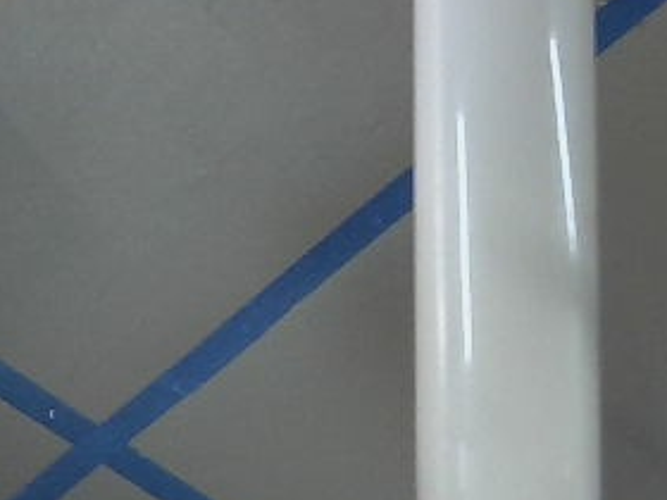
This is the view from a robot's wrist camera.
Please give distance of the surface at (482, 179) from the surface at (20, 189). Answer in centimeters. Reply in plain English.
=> Taking depth into account, the surface at (482, 179) and the surface at (20, 189) are 16.2 cm apart.
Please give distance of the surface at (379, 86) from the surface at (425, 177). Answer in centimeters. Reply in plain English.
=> Taking depth into account, the surface at (379, 86) and the surface at (425, 177) are 12.1 cm apart.
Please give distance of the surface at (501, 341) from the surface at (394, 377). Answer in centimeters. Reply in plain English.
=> Taking depth into account, the surface at (501, 341) and the surface at (394, 377) are 17.3 cm apart.
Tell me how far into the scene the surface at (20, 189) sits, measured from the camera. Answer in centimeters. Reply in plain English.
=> Relative to the camera, the surface at (20, 189) sits at a depth of 27.1 cm.
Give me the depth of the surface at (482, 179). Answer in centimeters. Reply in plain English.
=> Seen from the camera, the surface at (482, 179) lies at a depth of 13.9 cm.
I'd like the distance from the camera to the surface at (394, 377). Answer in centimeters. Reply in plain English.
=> The camera sees the surface at (394, 377) at a depth of 31.1 cm.
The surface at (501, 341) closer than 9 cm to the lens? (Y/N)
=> N
